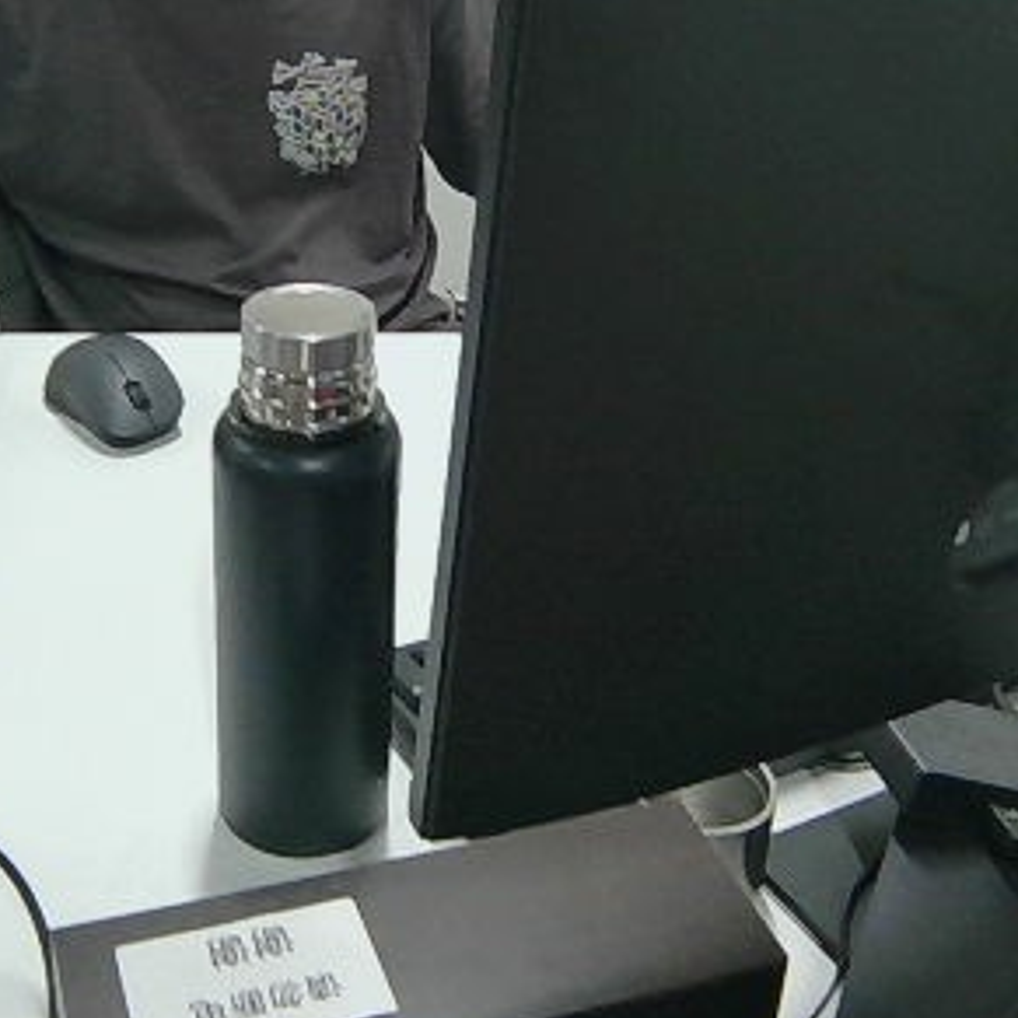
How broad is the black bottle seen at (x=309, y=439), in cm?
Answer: 6.7cm
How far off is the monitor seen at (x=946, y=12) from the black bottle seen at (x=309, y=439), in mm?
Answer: 271mm
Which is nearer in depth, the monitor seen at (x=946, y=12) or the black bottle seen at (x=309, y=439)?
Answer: The monitor
